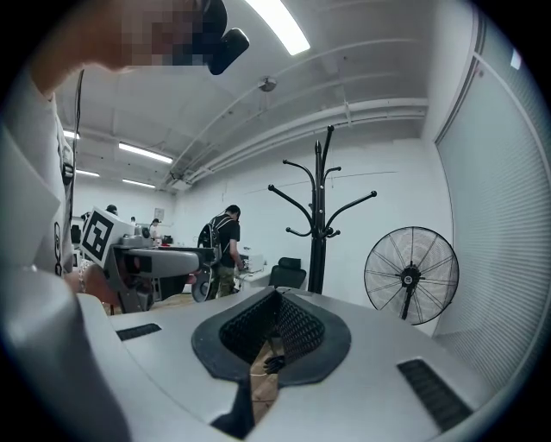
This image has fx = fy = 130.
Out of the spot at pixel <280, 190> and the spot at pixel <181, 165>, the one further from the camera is the spot at pixel <181, 165>.
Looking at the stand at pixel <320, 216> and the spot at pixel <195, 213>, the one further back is the spot at pixel <195, 213>.
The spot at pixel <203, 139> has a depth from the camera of 2.64 m.
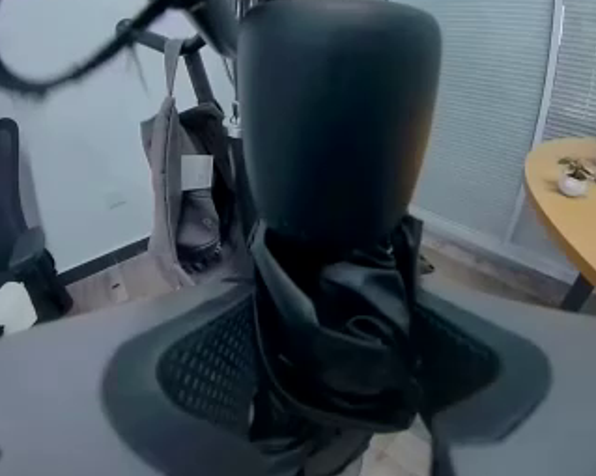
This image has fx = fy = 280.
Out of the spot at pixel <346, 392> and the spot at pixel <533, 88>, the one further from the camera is the spot at pixel <533, 88>.
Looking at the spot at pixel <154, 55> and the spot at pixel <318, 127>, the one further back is the spot at pixel <154, 55>.
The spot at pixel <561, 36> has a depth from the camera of 0.59 m.
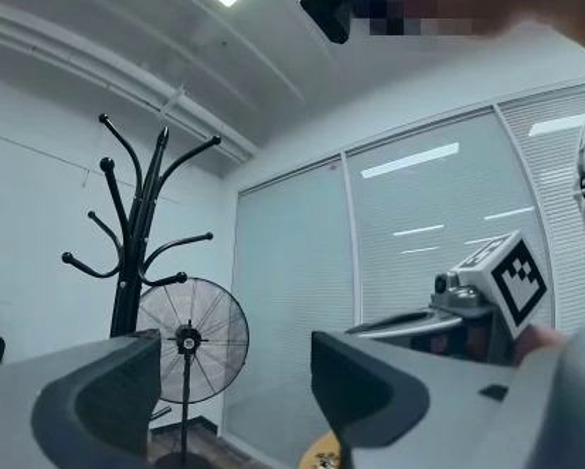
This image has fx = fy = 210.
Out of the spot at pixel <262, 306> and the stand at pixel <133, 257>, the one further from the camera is the spot at pixel <262, 306>.
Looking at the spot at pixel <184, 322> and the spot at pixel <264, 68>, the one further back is the spot at pixel <264, 68>.
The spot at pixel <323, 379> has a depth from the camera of 0.08 m.
